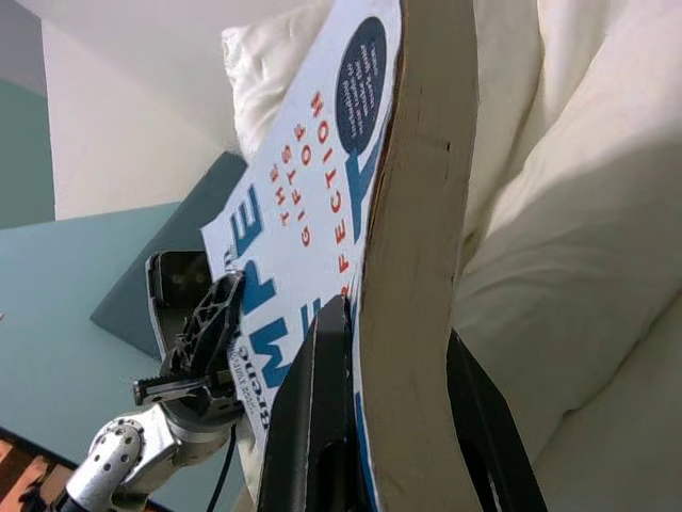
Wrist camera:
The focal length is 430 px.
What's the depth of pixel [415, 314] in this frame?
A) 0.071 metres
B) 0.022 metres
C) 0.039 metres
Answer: A
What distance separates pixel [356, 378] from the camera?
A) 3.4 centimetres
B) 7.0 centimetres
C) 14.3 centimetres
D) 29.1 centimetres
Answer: B
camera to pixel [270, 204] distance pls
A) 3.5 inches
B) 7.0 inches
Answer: B
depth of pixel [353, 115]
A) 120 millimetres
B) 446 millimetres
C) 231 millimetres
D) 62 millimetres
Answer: A
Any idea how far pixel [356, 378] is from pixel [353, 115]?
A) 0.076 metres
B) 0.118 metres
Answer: A
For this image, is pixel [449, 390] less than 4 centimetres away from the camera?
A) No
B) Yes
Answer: A
